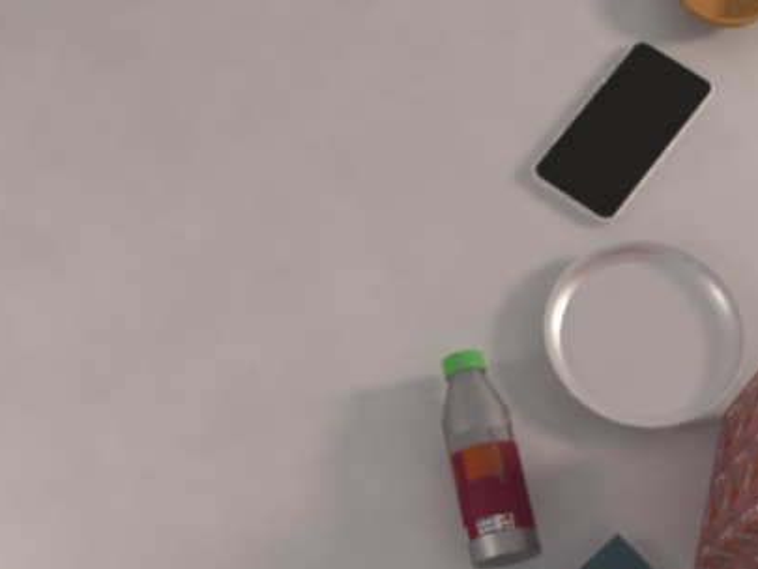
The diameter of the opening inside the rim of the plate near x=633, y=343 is 0.145 m.
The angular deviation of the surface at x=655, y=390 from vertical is 90°.
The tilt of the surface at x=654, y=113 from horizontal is 0°.
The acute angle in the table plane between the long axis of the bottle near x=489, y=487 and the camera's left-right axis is 79°.
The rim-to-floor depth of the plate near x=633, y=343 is 0.013 m.
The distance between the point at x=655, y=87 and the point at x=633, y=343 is 0.221 m.
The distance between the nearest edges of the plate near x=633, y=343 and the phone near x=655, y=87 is 0.025 m.
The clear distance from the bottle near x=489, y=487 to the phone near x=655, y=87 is 0.151 m.
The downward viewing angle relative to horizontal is 66°.
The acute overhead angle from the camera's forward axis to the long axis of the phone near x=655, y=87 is 38°.
